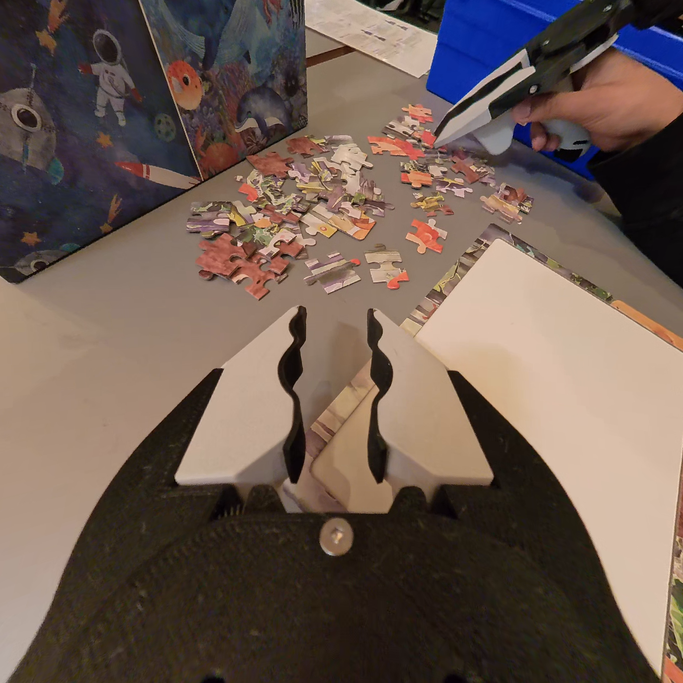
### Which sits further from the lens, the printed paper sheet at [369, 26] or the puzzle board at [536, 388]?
The printed paper sheet.

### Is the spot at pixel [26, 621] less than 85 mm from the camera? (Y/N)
N

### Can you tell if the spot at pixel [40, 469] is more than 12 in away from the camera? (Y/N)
N

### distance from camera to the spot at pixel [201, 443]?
It's 7.1 cm away.

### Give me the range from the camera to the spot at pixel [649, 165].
I'd say 26.3 cm.

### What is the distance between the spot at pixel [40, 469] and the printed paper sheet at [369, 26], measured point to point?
They're about 74.7 cm apart.

